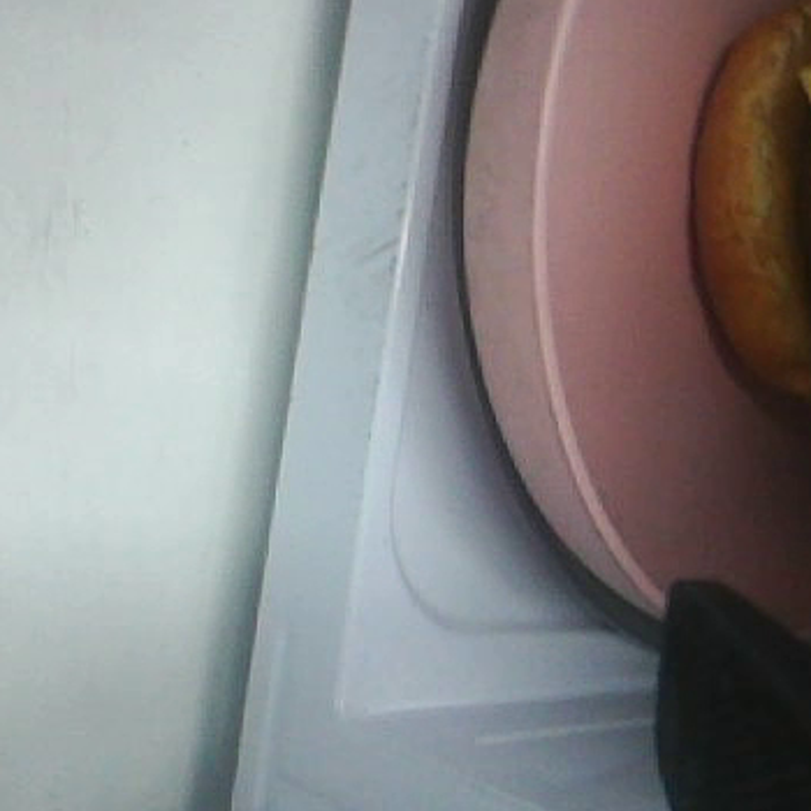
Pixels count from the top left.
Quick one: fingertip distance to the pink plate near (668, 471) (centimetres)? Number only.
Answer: 17.0
